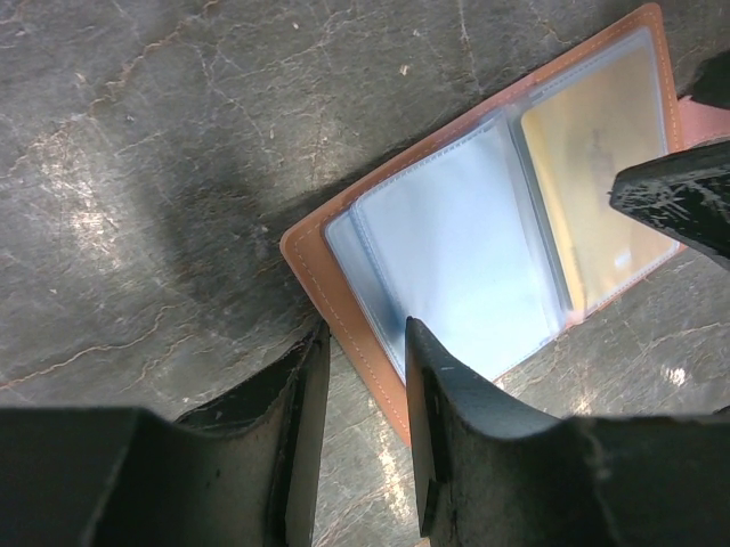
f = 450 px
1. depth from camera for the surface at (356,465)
I'd estimate 0.177 meters.
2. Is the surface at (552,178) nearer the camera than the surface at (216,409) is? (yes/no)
no
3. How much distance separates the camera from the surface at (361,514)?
0.187 meters from the camera.
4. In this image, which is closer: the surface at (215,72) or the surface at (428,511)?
The surface at (428,511) sits closer.
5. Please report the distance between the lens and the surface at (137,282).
Roughly 0.126 meters.
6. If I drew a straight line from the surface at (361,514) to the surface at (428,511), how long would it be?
Estimated: 0.112 meters.
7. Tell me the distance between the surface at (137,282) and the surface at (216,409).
0.067 meters
